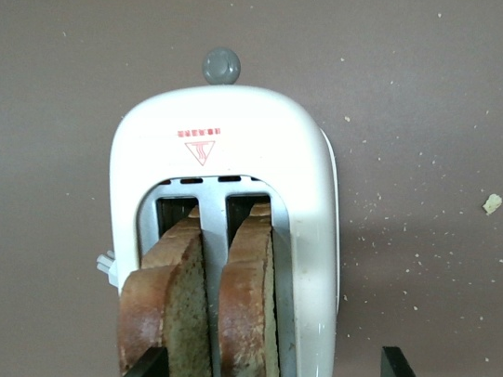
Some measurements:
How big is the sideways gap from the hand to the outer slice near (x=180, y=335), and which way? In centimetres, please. left 4.6 cm
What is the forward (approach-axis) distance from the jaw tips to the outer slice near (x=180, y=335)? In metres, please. 0.007 m
